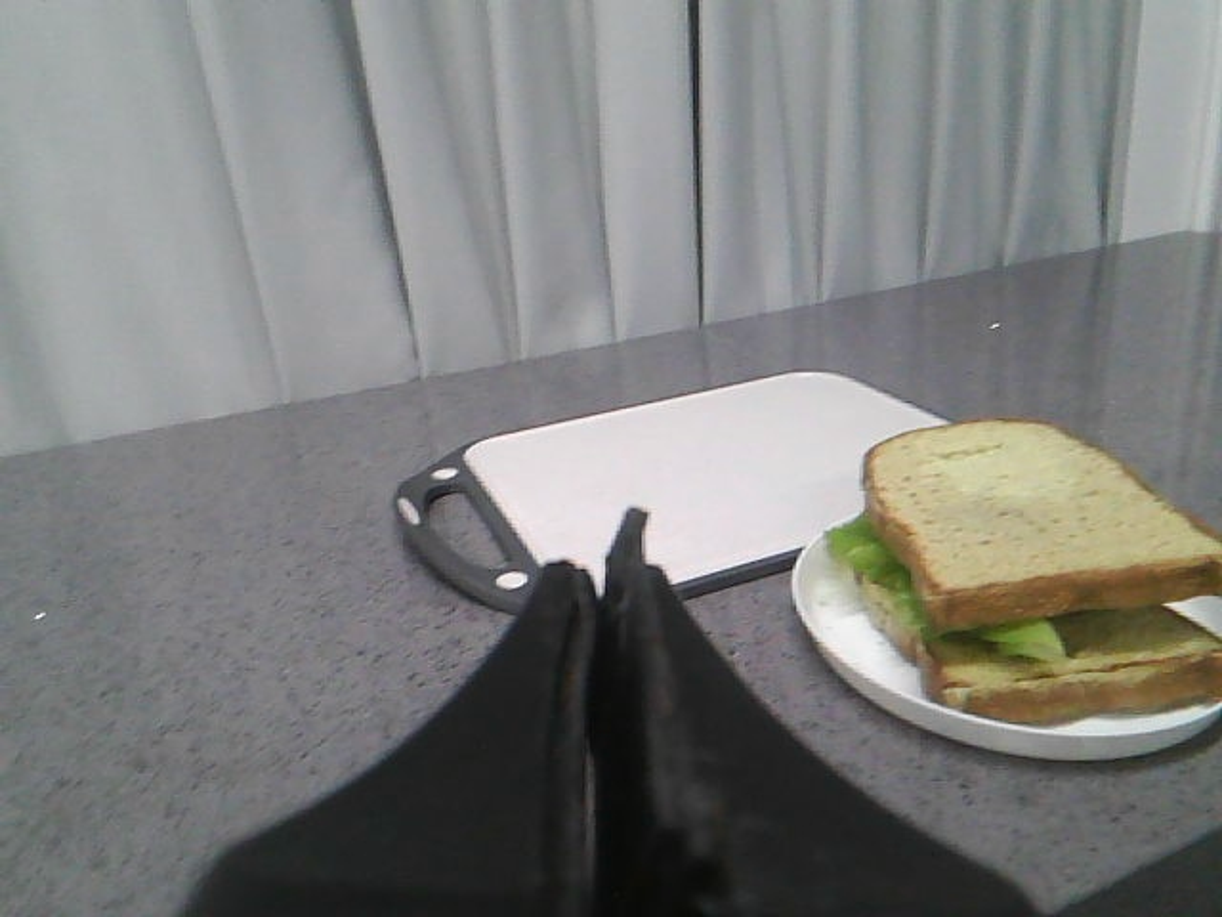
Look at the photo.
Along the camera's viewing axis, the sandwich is 34.6 centimeters out.
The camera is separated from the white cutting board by 57.0 centimeters.
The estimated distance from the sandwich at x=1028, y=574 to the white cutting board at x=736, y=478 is 23.8 centimeters.
